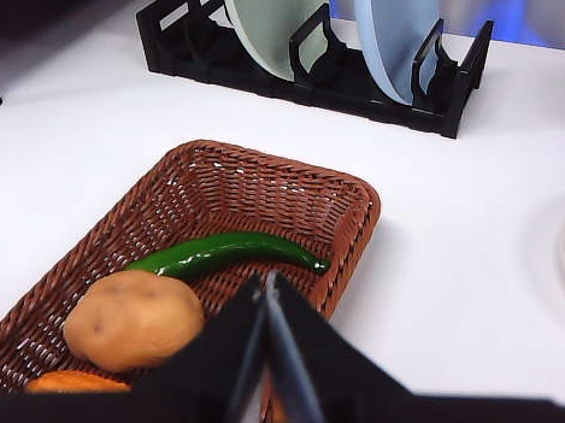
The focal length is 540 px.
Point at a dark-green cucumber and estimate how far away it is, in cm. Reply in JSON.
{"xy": [198, 257], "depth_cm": 42.0}
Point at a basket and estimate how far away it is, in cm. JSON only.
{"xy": [207, 187], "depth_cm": 50.2}
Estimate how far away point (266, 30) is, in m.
0.642
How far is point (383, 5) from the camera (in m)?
0.579
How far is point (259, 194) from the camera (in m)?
0.482
